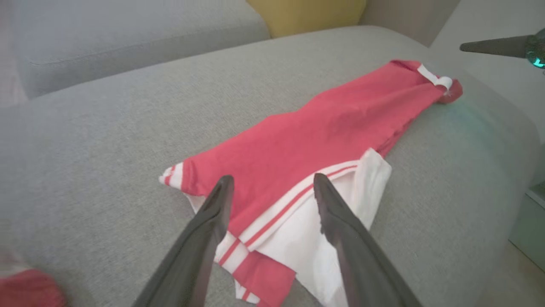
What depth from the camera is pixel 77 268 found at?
142 mm

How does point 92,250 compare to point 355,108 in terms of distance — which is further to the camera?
point 355,108

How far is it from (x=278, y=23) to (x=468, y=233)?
635 millimetres

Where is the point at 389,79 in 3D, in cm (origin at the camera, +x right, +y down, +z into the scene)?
(17.3, -12.3, 30.5)

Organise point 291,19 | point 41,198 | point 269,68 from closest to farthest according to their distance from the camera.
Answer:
point 41,198
point 269,68
point 291,19

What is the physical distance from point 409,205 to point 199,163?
0.710 ft

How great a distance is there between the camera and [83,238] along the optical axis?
0.153 meters

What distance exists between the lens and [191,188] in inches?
5.98

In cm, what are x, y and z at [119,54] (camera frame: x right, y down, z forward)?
(-29.6, -20.9, 38.8)

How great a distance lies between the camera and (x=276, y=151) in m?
0.191

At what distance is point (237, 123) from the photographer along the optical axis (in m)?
0.242

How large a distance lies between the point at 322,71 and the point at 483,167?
0.891 feet

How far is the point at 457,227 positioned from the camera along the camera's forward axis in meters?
0.221

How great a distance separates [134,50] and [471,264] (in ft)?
2.015

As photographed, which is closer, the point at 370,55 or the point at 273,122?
the point at 273,122

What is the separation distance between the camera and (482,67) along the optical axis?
26.95 inches

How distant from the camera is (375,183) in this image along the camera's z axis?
0.177 m
